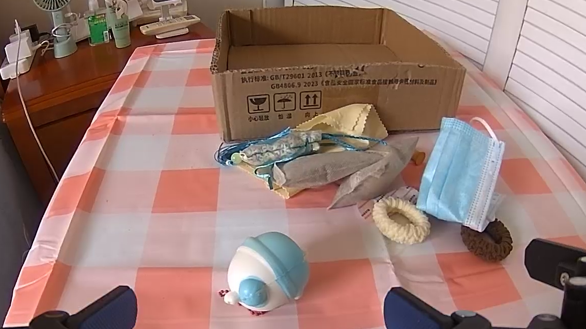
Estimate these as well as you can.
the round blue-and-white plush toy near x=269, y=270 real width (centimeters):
4.6
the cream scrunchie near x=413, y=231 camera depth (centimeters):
26.5
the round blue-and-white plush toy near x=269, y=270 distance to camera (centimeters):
21.1
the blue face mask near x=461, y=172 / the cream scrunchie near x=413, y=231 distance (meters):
0.065
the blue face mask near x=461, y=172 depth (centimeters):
27.2
